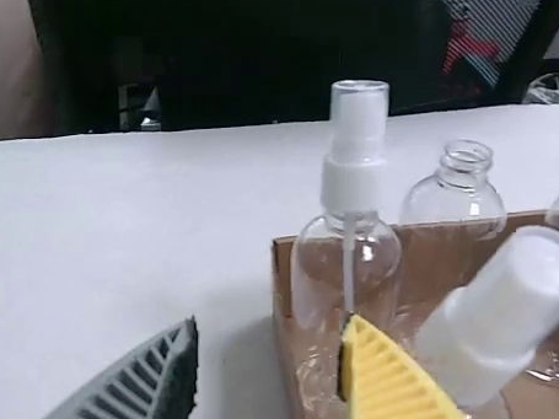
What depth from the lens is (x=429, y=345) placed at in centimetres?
14.3

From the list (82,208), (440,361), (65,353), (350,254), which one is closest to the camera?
(440,361)

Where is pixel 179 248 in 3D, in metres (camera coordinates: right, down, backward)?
(-0.066, 0.026, -0.364)

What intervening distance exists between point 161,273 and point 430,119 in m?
0.293

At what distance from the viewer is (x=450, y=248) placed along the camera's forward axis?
243 millimetres

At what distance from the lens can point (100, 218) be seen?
0.392 metres

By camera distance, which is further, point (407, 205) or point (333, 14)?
point (333, 14)

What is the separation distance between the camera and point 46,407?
26.6cm

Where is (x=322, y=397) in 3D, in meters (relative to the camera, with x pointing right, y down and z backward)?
(0.020, 0.088, -0.262)

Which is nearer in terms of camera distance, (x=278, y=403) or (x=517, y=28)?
(x=278, y=403)

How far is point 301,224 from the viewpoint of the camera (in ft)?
1.261

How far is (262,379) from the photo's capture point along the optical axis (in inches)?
11.01

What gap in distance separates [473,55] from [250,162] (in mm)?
340

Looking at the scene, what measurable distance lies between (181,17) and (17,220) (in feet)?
0.941

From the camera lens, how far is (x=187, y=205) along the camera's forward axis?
404 millimetres

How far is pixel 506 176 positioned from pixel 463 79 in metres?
0.261

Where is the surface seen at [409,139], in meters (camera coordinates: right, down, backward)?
(0.111, -0.060, -0.482)

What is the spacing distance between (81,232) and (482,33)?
0.479 m

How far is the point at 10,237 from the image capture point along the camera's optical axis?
37.4cm

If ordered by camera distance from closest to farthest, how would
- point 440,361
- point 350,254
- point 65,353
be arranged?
point 440,361
point 350,254
point 65,353

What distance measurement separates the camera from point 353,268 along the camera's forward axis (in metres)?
0.210

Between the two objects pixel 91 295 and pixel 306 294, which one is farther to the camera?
pixel 91 295

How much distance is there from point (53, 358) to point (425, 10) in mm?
485
